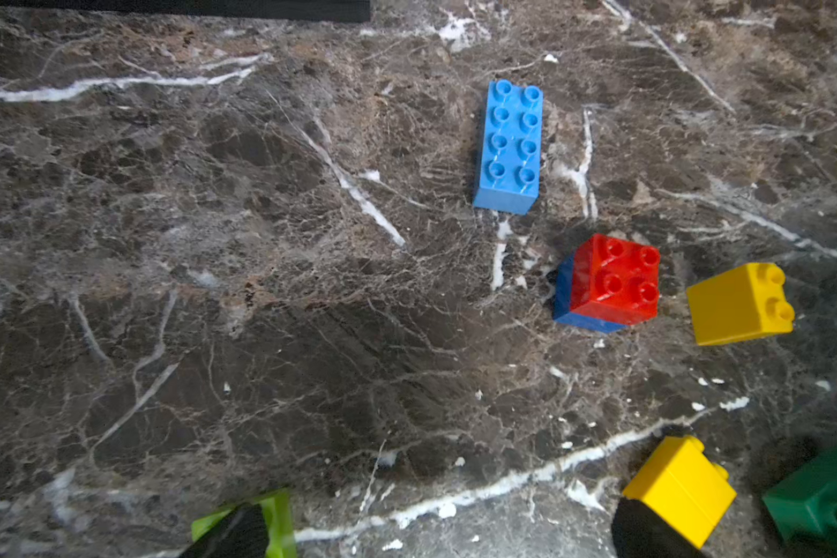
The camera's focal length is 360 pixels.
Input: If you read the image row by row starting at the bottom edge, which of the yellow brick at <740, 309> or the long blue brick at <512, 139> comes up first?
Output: the yellow brick
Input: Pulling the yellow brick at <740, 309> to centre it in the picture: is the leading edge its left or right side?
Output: left
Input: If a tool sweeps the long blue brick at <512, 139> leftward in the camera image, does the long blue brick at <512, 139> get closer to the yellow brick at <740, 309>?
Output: no
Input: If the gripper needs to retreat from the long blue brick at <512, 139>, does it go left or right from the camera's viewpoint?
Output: left
